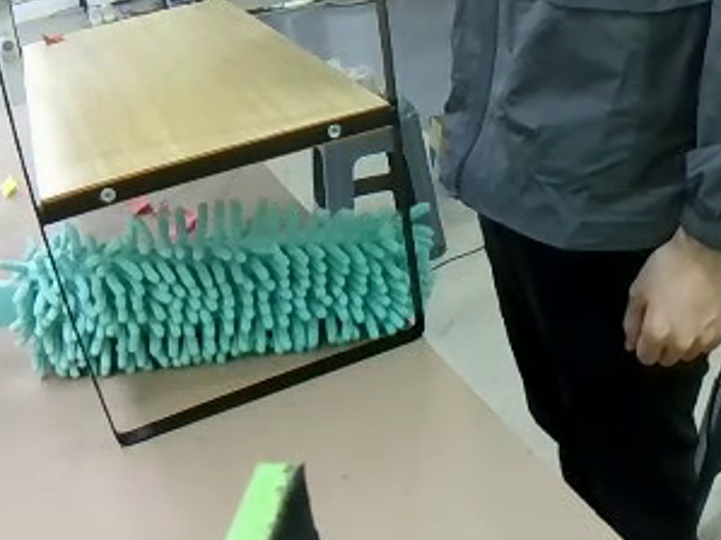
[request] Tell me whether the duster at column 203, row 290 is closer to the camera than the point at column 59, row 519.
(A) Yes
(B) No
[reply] B
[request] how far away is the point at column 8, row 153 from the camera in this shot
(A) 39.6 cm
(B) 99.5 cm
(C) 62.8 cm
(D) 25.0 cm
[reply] B
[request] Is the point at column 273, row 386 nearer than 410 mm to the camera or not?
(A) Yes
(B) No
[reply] B
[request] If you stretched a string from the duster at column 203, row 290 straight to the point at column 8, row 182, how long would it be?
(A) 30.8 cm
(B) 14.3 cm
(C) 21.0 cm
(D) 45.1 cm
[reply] D
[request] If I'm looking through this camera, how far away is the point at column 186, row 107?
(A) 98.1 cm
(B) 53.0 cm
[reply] B
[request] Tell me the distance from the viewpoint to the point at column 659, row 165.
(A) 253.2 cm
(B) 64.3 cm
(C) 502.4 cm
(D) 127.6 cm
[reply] B
